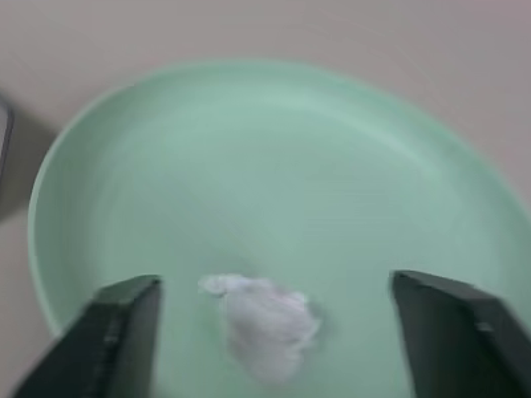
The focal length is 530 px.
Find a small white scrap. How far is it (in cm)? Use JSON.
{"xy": [259, 323], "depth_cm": 18.8}
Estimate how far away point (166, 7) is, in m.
0.30
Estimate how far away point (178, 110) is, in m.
0.23
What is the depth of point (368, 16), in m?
0.34
